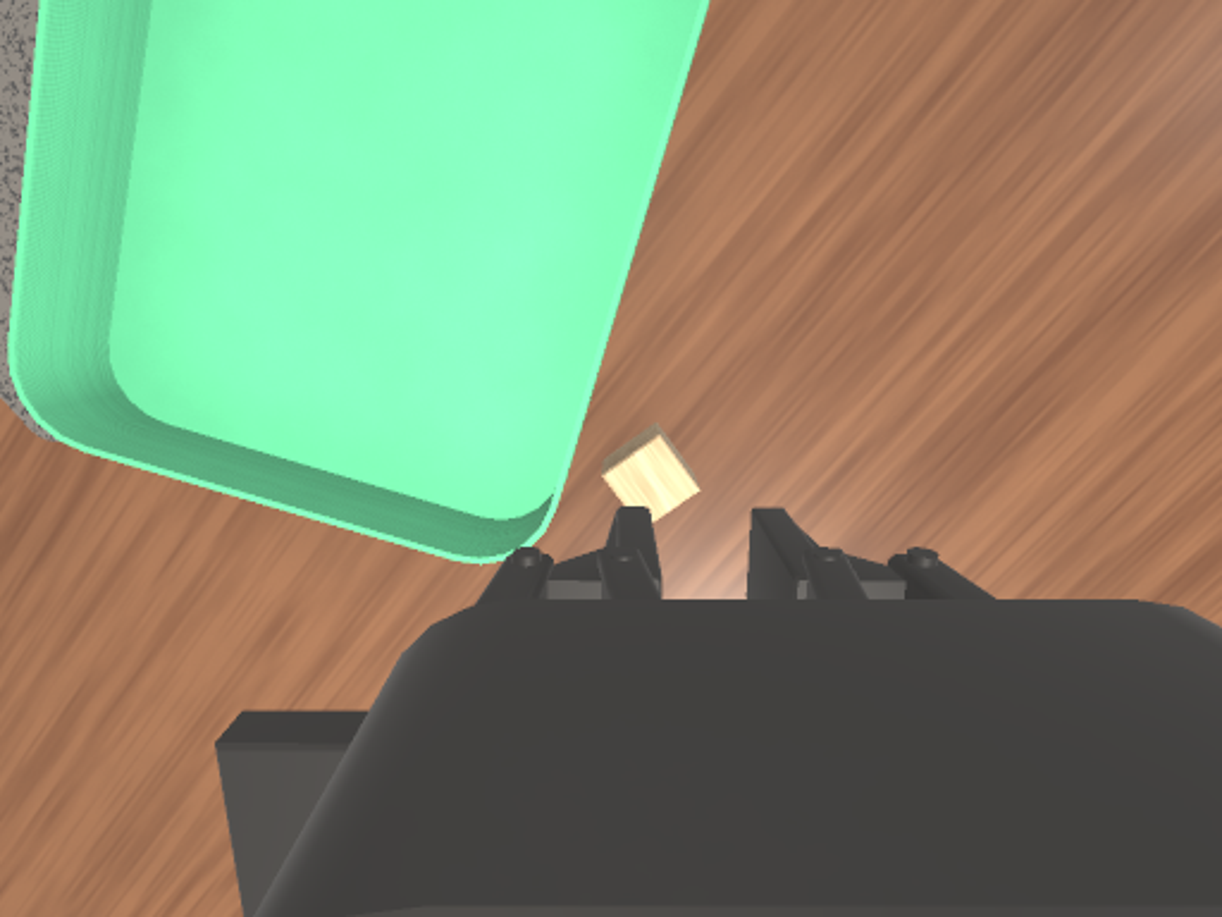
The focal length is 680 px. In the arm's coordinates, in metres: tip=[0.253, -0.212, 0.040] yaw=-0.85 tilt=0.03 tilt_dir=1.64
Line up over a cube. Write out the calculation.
Cube: pixel (650, 474)
Where the gripper would land: (664, 429)
Error right in the picture ≈ -0.006 m
Error up in the picture ≈ -0.011 m
Picture right, in the arm's axes = (cos(yaw), sin(yaw)) = (cos(-0.85), sin(-0.85)) = (0.660, -0.751)
Picture up, in the arm's axes = (-sin(yaw), cos(yaw)) = (0.751, 0.660)
Move = error right × picture right + error up × picture up = -0.006 × (0.660, -0.751) + (-0.011) × (0.751, 0.660) = (-0.012, -0.003) m
New position = tip + move = (0.253, -0.212) + (-0.012, -0.003) = (0.241, -0.215) m
Distance to move = √((-0.012)² + (-0.003)²) = 0.012 m
Lined up to begin with (within 0.02 m)? 0.012 < 0.02, so yes
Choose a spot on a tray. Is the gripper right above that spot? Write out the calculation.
Tray: pixel (340, 244)
Where the gripper would land: (664, 429)
Error right in the picture ≈ -0.120 m
Error up in the picture ≈ 0.068 m
Picture right, in the arm's axes = (cos(yaw), sin(yaw)) = (cos(-0.85), sin(-0.85)) = (0.660, -0.751)
Picture up, in the arm's axes = (-sin(yaw), cos(yaw)) = (0.751, 0.660)
Move = error right × picture right + error up × picture up = -0.120 × (0.660, -0.751) + 0.068 × (0.751, 0.660) = (-0.028, 0.135) m
New position = tip + move = (0.253, -0.212) + (-0.028, 0.135) = (0.225, -0.077) m
Distance to move = √((-0.028)² + 0.135²) = 0.138 m
Lined up (within 0.02 m)? 0.138 ≥ 0.02, so no
